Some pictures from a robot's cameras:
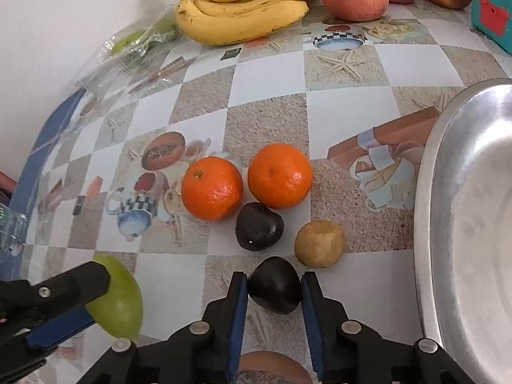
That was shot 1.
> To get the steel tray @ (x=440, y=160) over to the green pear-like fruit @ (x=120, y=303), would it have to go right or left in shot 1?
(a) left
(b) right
(a)
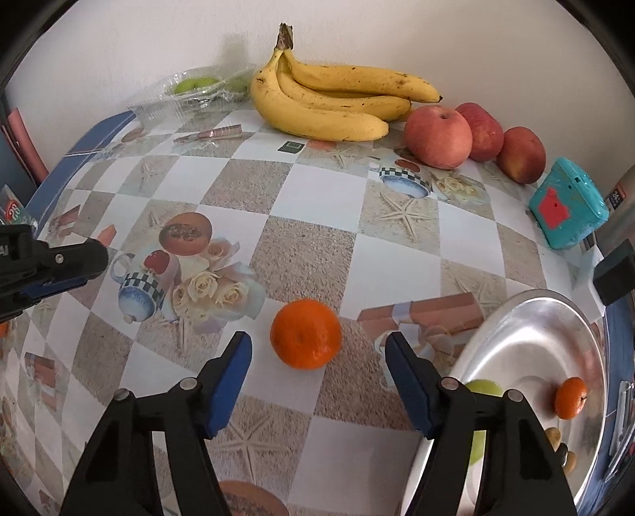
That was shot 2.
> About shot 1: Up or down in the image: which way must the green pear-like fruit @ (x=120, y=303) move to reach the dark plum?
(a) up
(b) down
(a)
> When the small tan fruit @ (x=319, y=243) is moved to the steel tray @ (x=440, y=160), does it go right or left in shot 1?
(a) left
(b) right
(b)
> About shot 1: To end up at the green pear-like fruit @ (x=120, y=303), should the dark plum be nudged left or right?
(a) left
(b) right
(a)
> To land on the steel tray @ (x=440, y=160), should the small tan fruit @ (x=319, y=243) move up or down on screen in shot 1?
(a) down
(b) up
(b)
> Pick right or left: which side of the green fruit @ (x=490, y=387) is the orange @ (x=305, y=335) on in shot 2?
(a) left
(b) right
(a)
